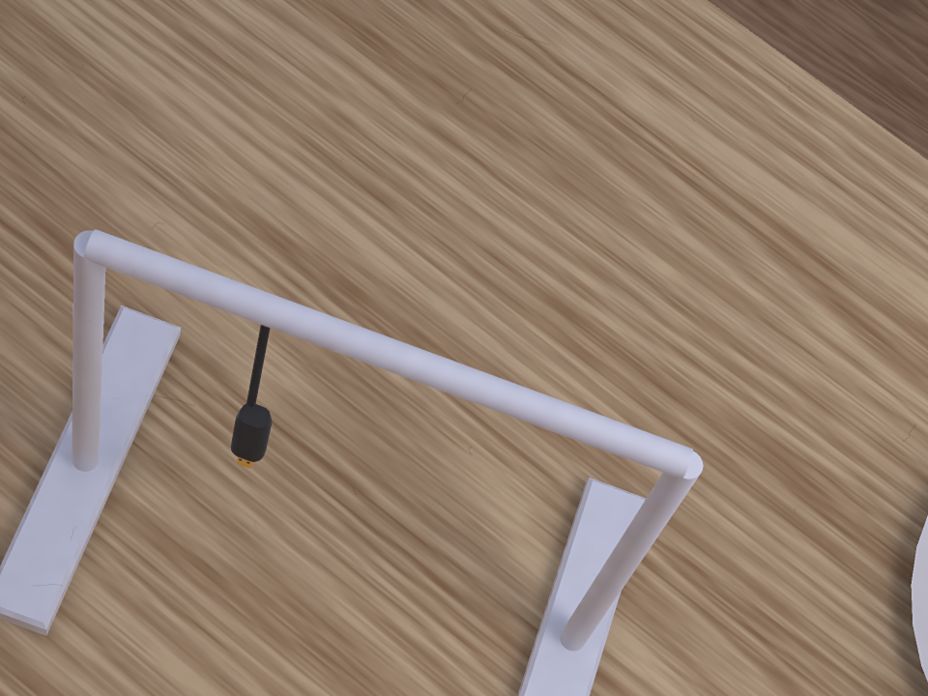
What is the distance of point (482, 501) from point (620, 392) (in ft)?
0.302

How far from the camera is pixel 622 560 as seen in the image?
0.853 metres

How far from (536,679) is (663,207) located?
269 mm

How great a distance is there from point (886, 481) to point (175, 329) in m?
0.352

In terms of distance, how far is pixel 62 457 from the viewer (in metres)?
0.951

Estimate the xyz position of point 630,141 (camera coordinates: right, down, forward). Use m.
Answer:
(0.087, -0.107, 1.095)

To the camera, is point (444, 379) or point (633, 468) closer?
point (444, 379)

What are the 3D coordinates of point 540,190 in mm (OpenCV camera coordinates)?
(39, -80, 1072)

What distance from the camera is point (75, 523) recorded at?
938 mm

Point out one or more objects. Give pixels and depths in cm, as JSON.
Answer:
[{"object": "plug", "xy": [250, 434], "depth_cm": 84.9}]

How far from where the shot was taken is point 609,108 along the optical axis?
1.102 m

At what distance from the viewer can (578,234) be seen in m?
1.064

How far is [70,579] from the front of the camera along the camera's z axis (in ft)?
3.058

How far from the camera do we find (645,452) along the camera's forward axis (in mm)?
772

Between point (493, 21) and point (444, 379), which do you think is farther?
point (493, 21)

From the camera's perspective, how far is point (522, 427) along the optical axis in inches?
39.77

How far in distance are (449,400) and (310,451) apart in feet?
0.238

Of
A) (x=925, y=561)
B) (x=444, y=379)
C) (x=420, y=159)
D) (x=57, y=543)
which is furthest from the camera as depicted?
(x=420, y=159)
